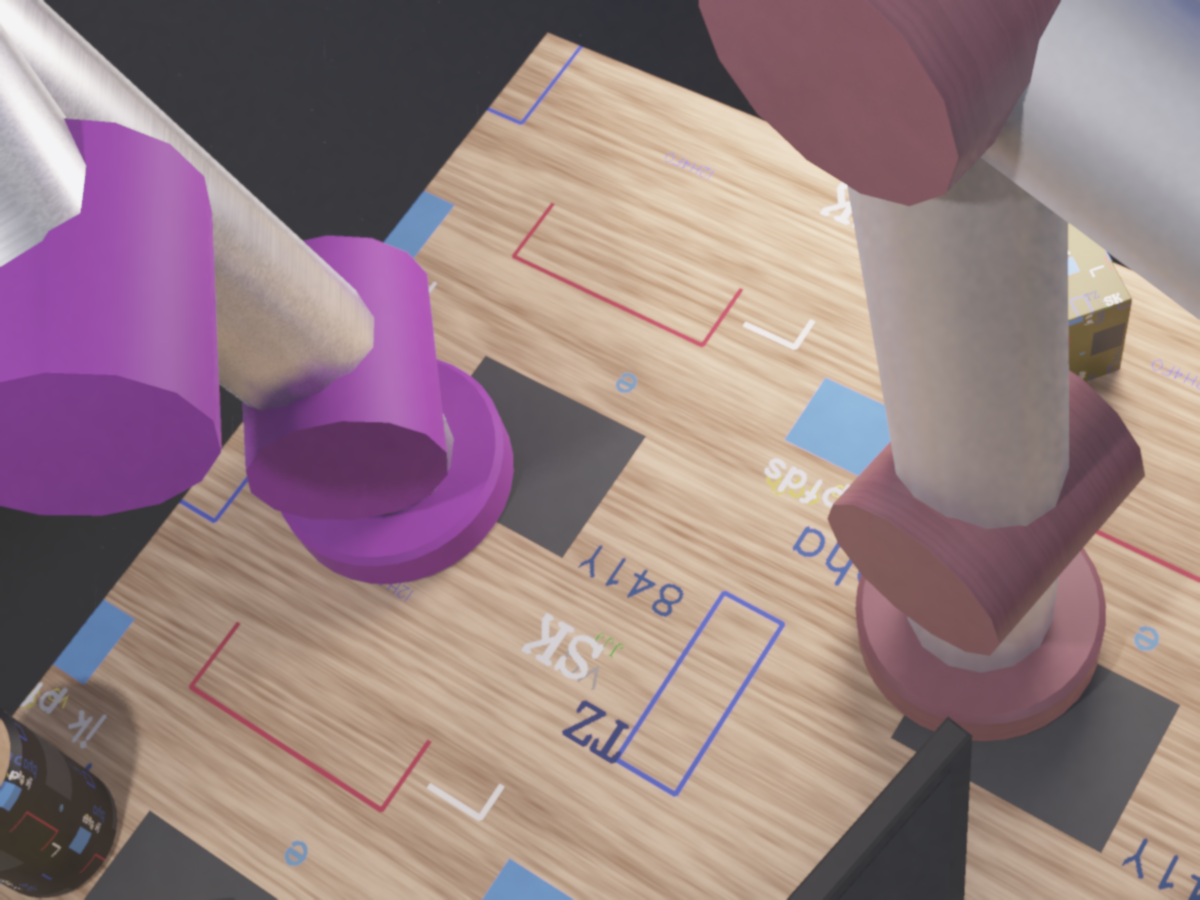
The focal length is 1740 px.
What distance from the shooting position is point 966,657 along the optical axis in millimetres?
906

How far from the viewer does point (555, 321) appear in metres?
1.110

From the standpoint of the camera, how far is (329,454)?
91.9cm

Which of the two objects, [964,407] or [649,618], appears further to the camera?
[649,618]

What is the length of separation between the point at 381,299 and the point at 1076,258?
387mm

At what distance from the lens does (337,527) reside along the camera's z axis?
102.7cm

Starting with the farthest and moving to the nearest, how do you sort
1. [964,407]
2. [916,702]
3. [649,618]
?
[649,618], [916,702], [964,407]

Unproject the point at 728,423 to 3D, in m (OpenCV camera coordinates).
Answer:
(0.078, -0.016, 1.054)

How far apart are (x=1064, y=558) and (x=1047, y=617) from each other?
11.4 cm

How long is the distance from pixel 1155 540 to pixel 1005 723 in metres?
0.149

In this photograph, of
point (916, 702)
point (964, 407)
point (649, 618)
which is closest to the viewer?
point (964, 407)

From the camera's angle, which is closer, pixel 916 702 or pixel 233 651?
pixel 916 702

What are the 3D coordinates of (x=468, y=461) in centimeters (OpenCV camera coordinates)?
(-7.8, 0.7, 103.2)

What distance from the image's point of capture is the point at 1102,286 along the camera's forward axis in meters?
0.964

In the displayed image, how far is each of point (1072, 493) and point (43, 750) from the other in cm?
54.4

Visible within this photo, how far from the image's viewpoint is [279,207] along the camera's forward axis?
233.2cm

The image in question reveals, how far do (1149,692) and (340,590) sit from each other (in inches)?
18.35

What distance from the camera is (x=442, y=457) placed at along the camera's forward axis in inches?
36.94

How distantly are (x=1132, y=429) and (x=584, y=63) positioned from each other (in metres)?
0.453

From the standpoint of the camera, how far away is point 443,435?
3.075ft

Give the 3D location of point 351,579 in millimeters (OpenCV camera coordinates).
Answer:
(-149, 77, 1044)

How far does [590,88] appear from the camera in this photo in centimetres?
119.3
